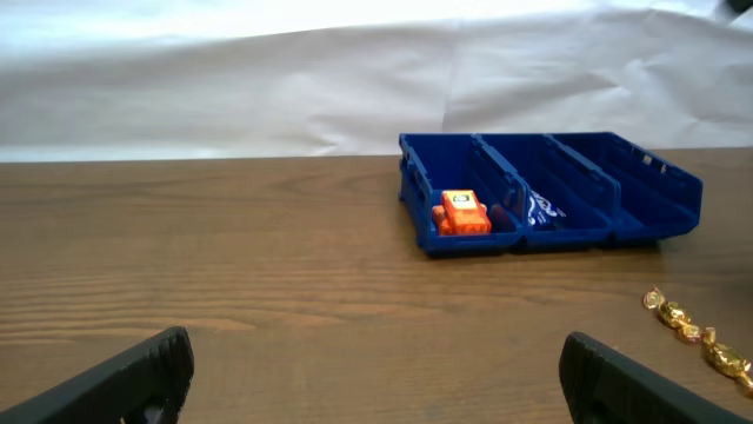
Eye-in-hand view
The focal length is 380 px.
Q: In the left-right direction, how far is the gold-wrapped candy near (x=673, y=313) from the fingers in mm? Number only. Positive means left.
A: -251
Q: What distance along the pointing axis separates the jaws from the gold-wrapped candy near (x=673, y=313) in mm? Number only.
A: 199
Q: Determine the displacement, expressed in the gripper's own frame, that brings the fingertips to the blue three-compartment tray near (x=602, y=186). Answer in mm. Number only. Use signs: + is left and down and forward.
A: (-226, 79, 312)
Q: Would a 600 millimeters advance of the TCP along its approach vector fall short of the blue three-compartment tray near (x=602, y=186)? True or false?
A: false
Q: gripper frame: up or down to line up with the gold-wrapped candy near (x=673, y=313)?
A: down
